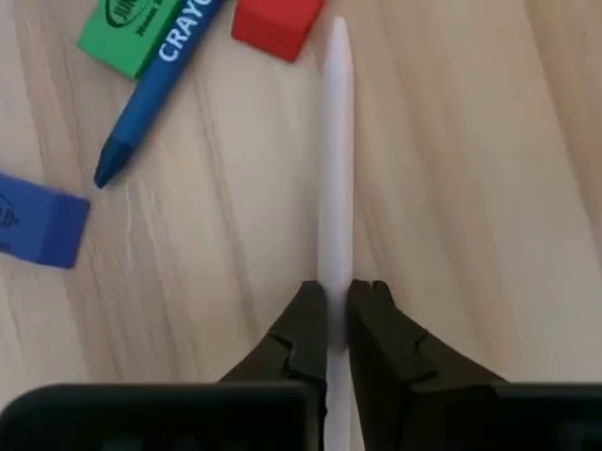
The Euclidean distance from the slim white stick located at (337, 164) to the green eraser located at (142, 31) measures 7 centimetres.
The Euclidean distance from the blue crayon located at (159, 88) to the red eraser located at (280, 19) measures 4 centimetres.
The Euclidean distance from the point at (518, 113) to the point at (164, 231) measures 10 centimetres.
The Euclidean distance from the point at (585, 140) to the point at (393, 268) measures 6 centimetres.
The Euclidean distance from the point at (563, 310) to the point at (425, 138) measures 6 centimetres.
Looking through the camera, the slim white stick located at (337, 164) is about 11 centimetres away.
